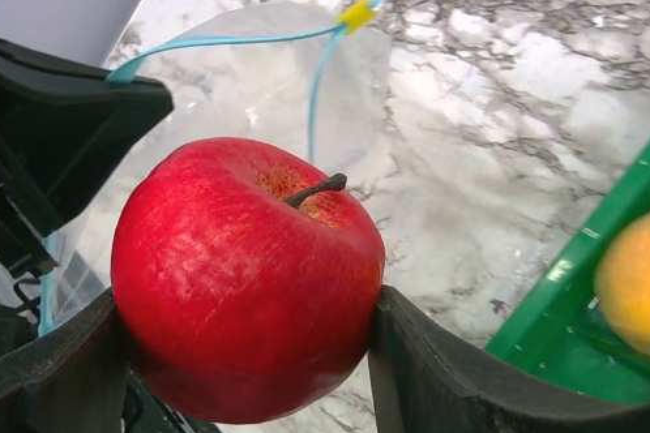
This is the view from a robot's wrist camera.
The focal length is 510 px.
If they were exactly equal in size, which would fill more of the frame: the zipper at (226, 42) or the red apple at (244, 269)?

The red apple.

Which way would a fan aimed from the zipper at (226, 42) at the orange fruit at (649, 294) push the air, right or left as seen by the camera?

Right.

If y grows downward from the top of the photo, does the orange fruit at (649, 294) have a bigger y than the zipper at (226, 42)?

Yes.

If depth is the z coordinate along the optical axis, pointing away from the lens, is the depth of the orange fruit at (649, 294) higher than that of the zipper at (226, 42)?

No.

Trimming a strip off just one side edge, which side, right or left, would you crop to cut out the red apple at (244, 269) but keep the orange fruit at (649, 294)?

Left.

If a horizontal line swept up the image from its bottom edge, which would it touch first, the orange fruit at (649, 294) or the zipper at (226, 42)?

The orange fruit.

